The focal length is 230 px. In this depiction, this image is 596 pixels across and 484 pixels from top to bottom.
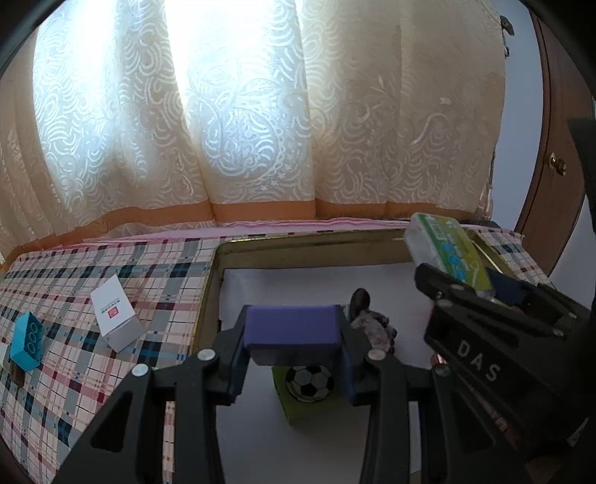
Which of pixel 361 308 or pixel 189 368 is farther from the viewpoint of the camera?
pixel 361 308

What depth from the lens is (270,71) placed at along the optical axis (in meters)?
0.177

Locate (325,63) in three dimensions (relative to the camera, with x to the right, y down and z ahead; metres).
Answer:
(0.040, -0.221, 0.192)

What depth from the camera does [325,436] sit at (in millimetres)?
109

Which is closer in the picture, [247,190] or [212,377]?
[212,377]

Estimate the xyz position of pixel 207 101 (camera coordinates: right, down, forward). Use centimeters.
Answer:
(-9.3, -17.0, 19.9)

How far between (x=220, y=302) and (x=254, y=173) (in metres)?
0.160

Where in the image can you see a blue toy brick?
[27,344]

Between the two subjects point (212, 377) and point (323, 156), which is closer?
point (212, 377)

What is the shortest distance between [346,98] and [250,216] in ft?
0.654

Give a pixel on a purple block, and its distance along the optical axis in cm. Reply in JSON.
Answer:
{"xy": [292, 328], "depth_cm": 8.7}

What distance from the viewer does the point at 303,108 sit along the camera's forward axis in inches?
8.32

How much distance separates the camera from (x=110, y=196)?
10.99 inches

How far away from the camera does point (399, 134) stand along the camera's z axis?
23.5 cm

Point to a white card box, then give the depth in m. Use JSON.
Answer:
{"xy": [112, 313], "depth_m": 0.155}

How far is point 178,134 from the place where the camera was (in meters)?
0.217

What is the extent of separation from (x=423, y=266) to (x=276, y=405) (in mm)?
133

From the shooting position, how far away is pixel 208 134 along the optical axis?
0.227 m

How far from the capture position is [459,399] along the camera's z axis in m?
0.048

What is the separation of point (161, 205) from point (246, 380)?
0.261 meters
